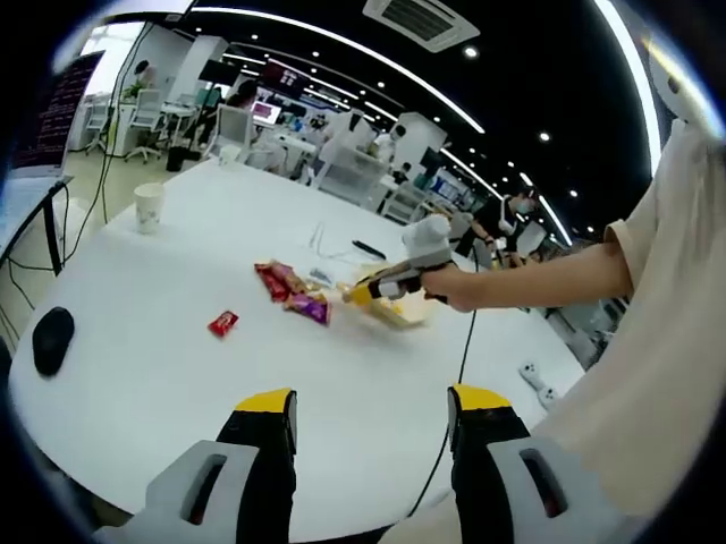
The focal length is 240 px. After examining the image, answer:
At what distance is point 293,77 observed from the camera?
1887mm

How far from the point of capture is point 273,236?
1.818ft

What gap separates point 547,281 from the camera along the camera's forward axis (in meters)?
0.272

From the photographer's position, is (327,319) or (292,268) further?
(292,268)

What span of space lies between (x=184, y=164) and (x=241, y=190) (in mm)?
2796

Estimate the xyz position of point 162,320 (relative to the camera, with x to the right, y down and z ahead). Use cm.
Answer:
(-27.8, 5.9, 23.3)

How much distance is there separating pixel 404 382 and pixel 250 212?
0.563m

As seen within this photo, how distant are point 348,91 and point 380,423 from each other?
6372 millimetres

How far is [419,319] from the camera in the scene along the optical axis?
538 millimetres

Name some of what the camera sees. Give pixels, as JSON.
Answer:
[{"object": "container", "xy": [403, 308]}]

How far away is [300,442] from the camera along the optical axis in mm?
219

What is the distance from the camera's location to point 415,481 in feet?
0.746

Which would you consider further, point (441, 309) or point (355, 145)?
point (355, 145)

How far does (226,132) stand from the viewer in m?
1.503

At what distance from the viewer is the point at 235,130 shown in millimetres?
1483

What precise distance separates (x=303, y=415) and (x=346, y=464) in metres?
0.081

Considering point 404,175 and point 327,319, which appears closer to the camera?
point 327,319

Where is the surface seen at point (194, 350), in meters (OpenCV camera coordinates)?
(-0.219, 0.093, 0.235)
